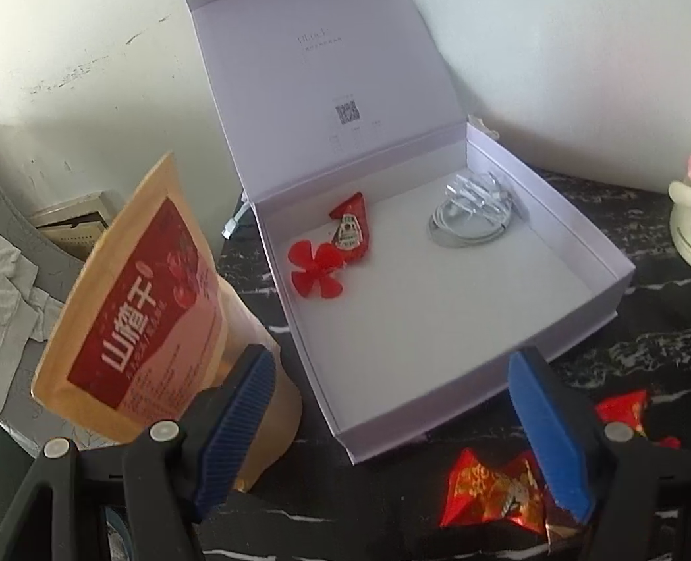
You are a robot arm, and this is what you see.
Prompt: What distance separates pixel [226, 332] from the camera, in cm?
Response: I'd estimate 22.0 centimetres.

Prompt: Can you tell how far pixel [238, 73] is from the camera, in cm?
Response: Pixel [238, 73] sits about 33.5 centimetres away.

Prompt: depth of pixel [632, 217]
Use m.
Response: Its depth is about 0.312 metres.

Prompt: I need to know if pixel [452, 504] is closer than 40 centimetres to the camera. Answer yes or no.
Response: Yes

